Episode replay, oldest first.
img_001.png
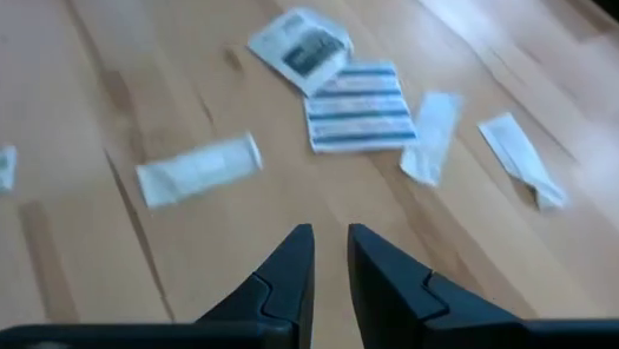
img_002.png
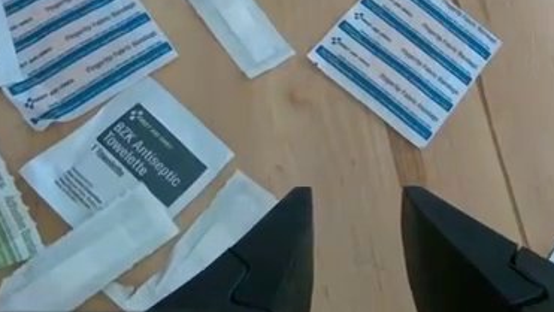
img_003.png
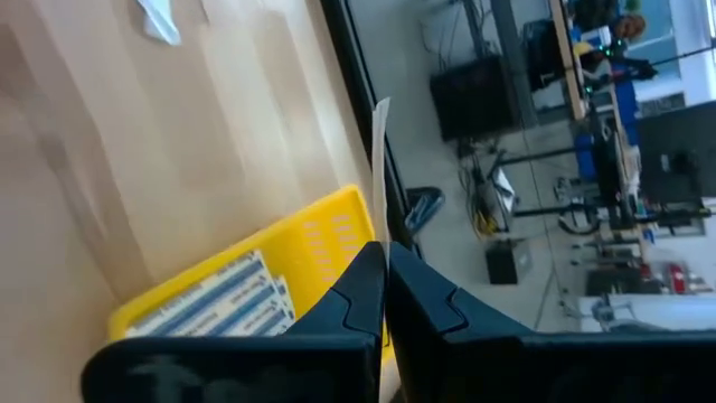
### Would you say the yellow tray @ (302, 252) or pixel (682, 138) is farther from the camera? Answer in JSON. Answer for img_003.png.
{"result": "pixel (682, 138)"}

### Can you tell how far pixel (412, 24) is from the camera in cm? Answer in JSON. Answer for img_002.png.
{"result_cm": 20.2}

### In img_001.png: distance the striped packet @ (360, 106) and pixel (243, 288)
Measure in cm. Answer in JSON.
{"result_cm": 17.0}

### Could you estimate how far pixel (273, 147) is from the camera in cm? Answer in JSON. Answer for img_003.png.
{"result_cm": 25.8}

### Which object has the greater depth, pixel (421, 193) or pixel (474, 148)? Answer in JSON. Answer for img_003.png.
{"result": "pixel (474, 148)"}

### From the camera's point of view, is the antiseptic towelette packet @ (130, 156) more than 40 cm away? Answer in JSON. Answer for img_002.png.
{"result": false}

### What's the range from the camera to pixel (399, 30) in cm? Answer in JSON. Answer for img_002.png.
{"result_cm": 20.1}

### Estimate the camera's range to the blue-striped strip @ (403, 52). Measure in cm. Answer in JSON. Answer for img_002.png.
{"result_cm": 19.8}

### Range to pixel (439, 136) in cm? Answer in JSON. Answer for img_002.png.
{"result_cm": 19.0}

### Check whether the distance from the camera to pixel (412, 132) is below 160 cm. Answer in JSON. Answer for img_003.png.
{"result": false}

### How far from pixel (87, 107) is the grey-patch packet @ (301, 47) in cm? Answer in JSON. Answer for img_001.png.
{"result_cm": 12.5}

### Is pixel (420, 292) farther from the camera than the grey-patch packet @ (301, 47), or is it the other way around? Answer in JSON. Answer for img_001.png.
{"result": "grey-patch packet @ (301, 47)"}

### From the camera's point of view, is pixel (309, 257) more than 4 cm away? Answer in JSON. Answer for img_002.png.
{"result": true}

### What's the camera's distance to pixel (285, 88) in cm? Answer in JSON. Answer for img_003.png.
{"result_cm": 27.5}

